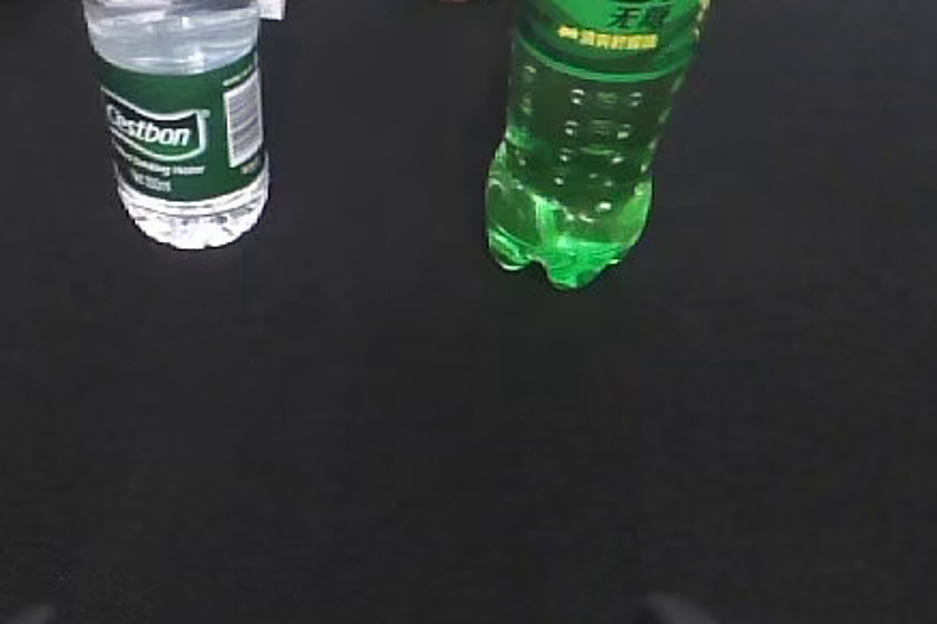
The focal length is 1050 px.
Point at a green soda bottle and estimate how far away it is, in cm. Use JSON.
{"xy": [595, 140], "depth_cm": 27.8}
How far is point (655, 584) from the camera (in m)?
0.27
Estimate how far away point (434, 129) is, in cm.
39.2
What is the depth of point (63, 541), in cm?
27.0
